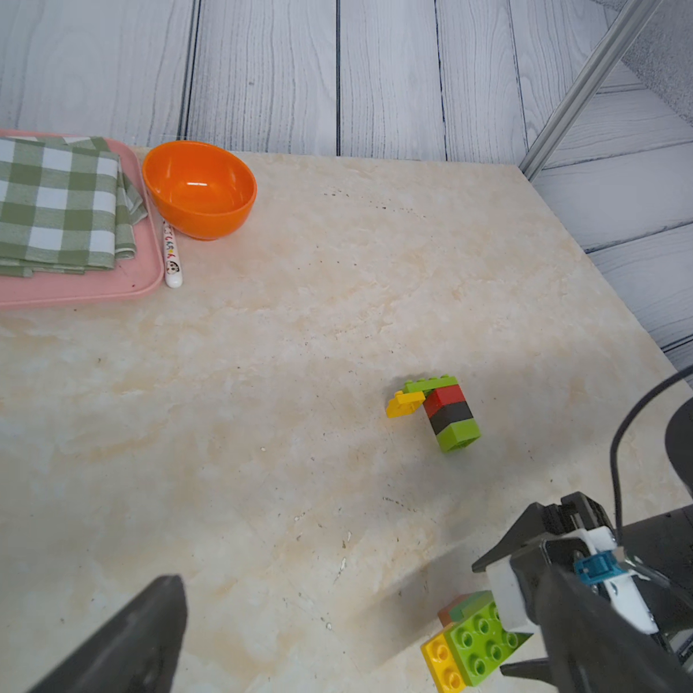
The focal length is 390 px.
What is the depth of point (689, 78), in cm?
59.0
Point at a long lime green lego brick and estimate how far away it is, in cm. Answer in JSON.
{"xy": [416, 386], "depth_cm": 39.7}
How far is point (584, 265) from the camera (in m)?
0.70
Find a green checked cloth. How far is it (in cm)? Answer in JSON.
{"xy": [7, 205], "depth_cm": 34.7}
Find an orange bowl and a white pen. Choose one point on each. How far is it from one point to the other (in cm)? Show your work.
Orange bowl: pixel (200, 181), depth ≈ 43.0 cm
White pen: pixel (173, 268), depth ≈ 38.9 cm
Gap across the image ≈ 10.1 cm
Depth gap = 43.0 − 38.9 = 4.1 cm
Distance = √(gap across the image² + depth gap²) = √(10.1² + 4.1²) = 10.9 cm
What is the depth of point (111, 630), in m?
0.07
